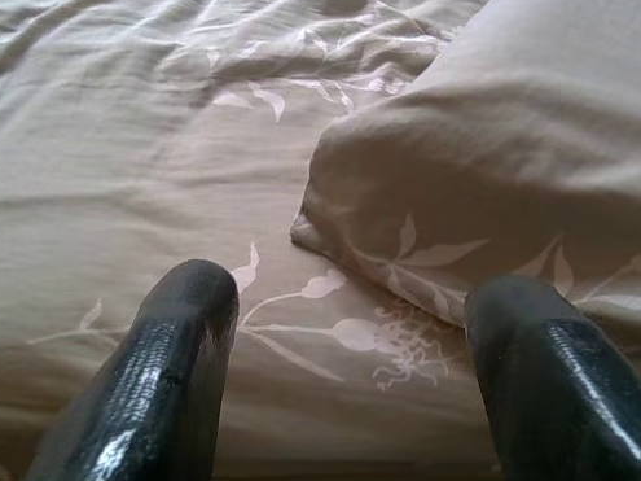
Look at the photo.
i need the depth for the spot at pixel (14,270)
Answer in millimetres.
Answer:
about 349mm
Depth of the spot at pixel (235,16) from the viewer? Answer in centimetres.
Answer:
about 48.2cm
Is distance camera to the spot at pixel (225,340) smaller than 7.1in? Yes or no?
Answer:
yes
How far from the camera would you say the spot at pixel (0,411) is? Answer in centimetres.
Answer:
about 32.9cm
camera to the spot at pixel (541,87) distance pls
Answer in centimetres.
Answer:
about 28.2cm
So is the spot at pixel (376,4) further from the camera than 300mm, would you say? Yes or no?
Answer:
yes
